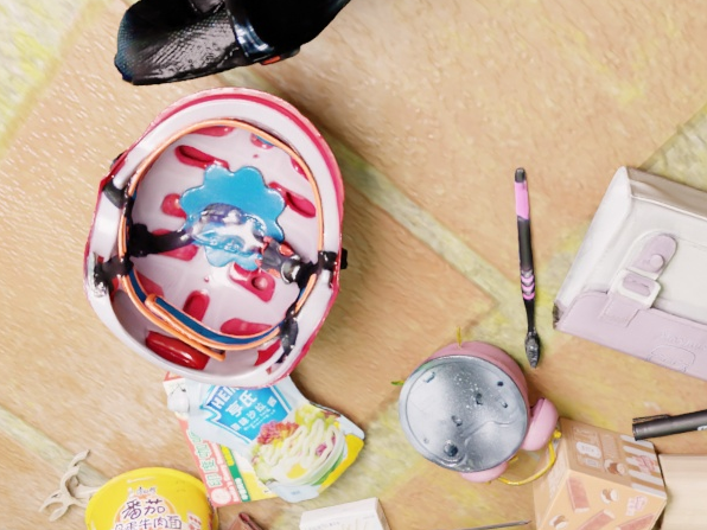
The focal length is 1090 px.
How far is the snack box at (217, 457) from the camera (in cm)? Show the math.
Endpoints: (165, 374), (255, 501)
Physical size ≈ 15.6 cm
Size in the image = √((255 - 165)² + (501 - 374)²) = 156 px
Depth = focal length · physical size / size in the image = 1090 · 15.6 / 156 = 109.0 cm
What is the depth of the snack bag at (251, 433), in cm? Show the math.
Endpoints: (185, 433), (365, 434)
Physical size ≈ 17.1 cm
Size in the image = √((365 - 185)² + (434 - 433)²) = 180 px
Depth = focal length · physical size / size in the image = 1090 · 17.1 / 180 = 103.5 cm
